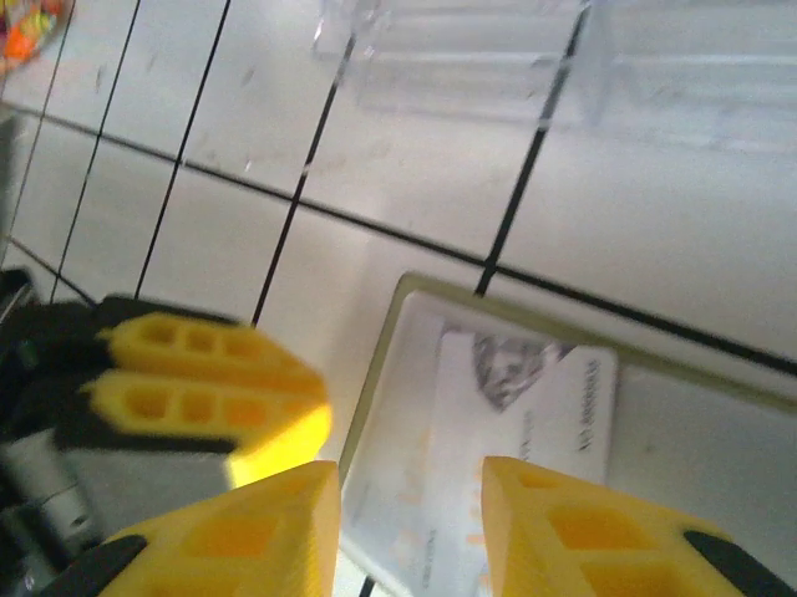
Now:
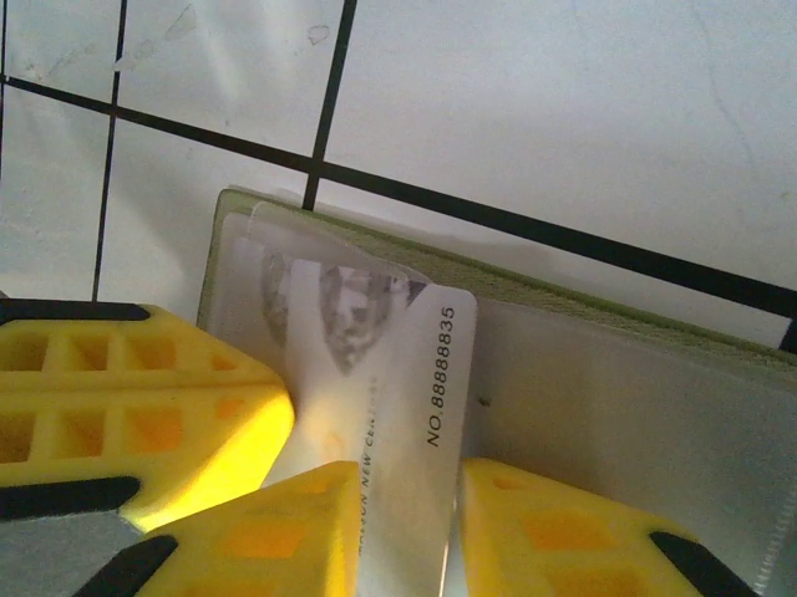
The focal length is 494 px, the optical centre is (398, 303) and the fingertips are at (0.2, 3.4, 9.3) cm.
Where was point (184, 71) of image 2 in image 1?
[373, 183]
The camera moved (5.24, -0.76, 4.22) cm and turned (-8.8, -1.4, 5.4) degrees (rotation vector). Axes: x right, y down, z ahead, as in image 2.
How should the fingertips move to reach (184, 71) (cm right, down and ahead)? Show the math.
Match in image 1: (373, 183)
Lens distortion: small
With the camera's turn undone = (373, 183) rotated by (8.8, 1.4, -5.4) degrees = (369, 102)
Shift in x = 369 - 184 = 185 px
Pixels from centre = 369 - 398 = -29 px
Depth = (focal length × move right - pixels from centre × move ahead) / shift = (494 × 5.24 - (-29) × 4.22) / 185 = (2588.56 - (-122.38)) / 185 = 2710.94 / 185 = 14.7 cm
Right of the camera ≈ -6.4 cm
Down from the camera ≈ -7.0 cm
From the fingertips = (right, down, depth) - fingertips = (-6.4, -7.0, 14.7) - (0.2, 3.4, 9.3) = (-6.6, -10.4, 5.4) cm
Between the fingers? no
